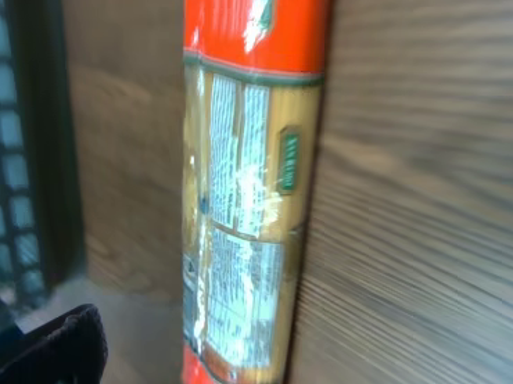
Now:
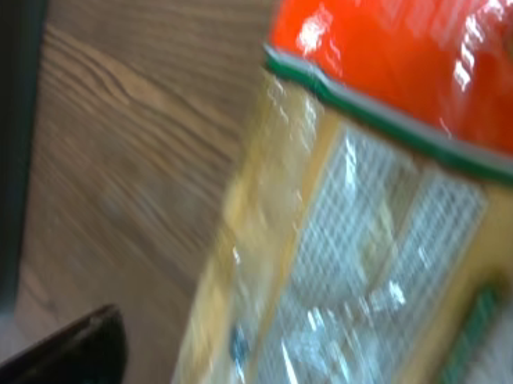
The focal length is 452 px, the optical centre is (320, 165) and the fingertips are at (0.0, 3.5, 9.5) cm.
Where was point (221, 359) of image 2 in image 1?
[197, 213]
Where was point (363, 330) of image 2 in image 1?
[244, 167]
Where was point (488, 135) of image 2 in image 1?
[263, 64]
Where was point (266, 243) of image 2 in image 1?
[199, 144]
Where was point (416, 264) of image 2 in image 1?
[255, 129]
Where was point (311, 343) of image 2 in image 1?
[226, 182]
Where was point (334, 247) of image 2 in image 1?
[223, 132]
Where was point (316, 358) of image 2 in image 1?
[231, 188]
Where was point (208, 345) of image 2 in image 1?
[191, 211]
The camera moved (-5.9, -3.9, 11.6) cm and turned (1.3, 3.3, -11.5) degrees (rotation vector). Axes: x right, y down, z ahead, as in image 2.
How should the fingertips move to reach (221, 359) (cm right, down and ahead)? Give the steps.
Same point in image 1: (197, 213)
Lens distortion: small
Without the rotation = (197, 213) rotated by (-1.3, -3.3, 11.5) degrees = (160, 196)
Disparity in y = 196 - 359 = -163 px
Pixels from centre = 196 - 165 = 31 px
Depth = (focal length * move down - pixels from centre * move ahead) / disparity = (452 * (-3.9) - 31 * 11.6) / (-163) = (-1762.8 - 359.6) / (-163) = -2122.4 / (-163) = 13.0 cm
Right of the camera = (x - centre x) * depth / focal length = (221 - 320) * 13.0 / 452 = -2.8 cm
Down from the camera = (y - centre y) * depth / focal length = (359 - 165) * 13.0 / 452 = 5.6 cm
Offset = (right, down, depth) - fingertips = (-2.8, 5.6, 13.0) - (0.0, 3.5, 9.5) = (-2.8, 2.1, 3.5) cm
Is that point where the fingertips would close? no
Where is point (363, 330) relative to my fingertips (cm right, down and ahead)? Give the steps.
Same point in image 1: (244, 167)
Lens distortion: small
Without the rotation = (244, 167) rotated by (-1.3, -3.3, 11.5) degrees = (217, 159)
Disparity in y = 159 - 330 = -171 px
Pixels from centre = 159 - 165 = -6 px
Depth = (focal length * move down - pixels from centre * move ahead) / disparity = (452 * (-3.9) - (-6) * 11.6) / (-171) = (-1762.8 - (-69.6)) / (-171) = -1693.2 / (-171) = 9.9 cm
Right of the camera = (x - centre x) * depth / focal length = (363 - 320) * 9.9 / 452 = 0.9 cm
Down from the camera = (y - centre y) * depth / focal length = (330 - 165) * 9.9 / 452 = 3.6 cm
Offset = (right, down, depth) - fingertips = (0.9, 3.6, 9.9) - (0.0, 3.5, 9.5) = (0.9, 0.1, 0.4) cm
Is that point where the fingertips would close? yes
